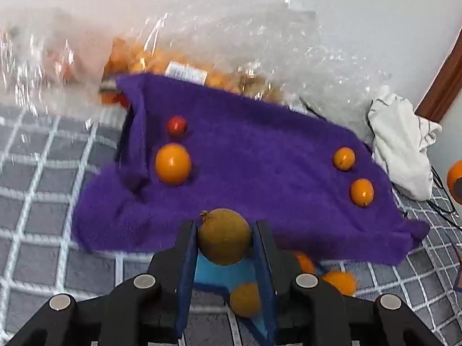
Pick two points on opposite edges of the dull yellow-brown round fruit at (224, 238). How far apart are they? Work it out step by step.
True size ~ 2.5 cm
Edge pixels: (224, 208), (224, 265)
Apparent size = 265 - 208 = 57 px
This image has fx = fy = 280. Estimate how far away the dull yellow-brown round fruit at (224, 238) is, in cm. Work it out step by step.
Depth = focal length * true size / apparent size = 280 * 2.5 / 57 = 12.3 cm
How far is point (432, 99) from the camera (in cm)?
58.4
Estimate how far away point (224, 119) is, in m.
0.359
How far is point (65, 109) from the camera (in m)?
0.269
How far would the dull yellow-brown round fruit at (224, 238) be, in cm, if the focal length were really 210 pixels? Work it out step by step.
Depth = focal length * true size / apparent size = 210 * 2.5 / 57 = 9.2 cm
